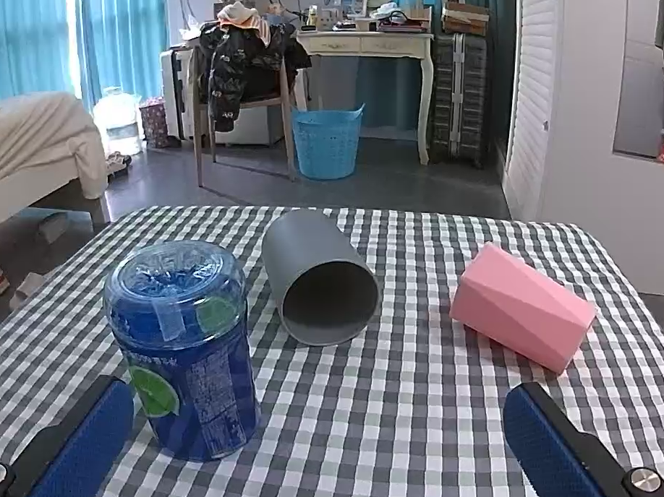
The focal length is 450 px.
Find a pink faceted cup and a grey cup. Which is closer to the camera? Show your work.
Pink faceted cup: at (524, 306), depth ~ 27.4 cm
Grey cup: at (317, 284), depth ~ 36.9 cm
Comparison: 27.4 < 36.9
Closer to the camera: pink faceted cup
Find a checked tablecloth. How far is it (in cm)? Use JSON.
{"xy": [393, 418], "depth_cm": 25.5}
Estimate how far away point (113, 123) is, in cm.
264.2
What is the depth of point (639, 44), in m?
0.892
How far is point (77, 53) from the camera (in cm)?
311.9
